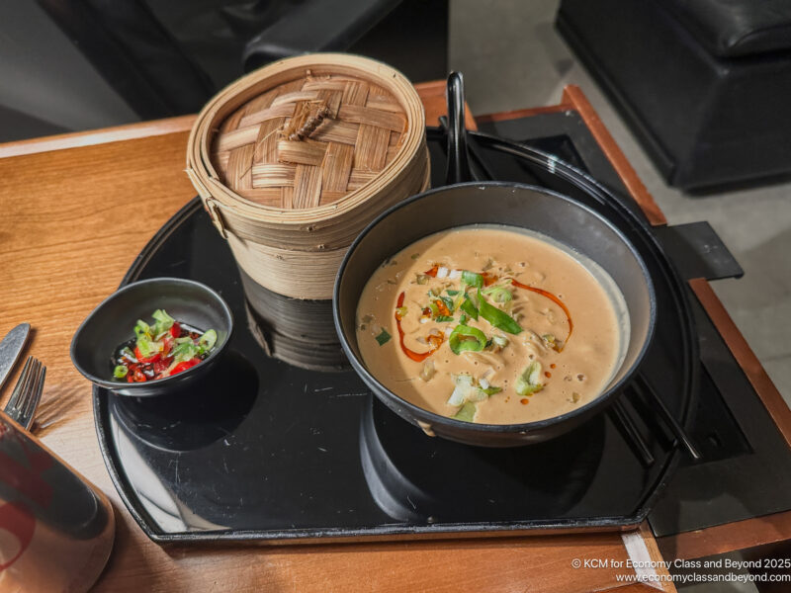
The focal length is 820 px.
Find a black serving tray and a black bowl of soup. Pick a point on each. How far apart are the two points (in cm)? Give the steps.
Black serving tray: pixel (366, 450), depth ≈ 43.7 cm
Black bowl of soup: pixel (493, 312), depth ≈ 42.9 cm
Difference in the image plane ≈ 9.9 cm
Depth difference = 43.7 - 42.9 = 0.8 cm
Distance = sqrt(difference in the image plane^2 + depth difference^2) = sqrt(9.9^2 + 0.8^2) = 9.9 cm
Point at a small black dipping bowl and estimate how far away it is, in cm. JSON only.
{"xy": [142, 307], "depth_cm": 49.4}
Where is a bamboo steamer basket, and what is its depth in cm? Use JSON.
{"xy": [306, 164], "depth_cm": 45.3}
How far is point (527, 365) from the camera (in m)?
0.415
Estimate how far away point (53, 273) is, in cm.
53.7
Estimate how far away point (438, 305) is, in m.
0.444
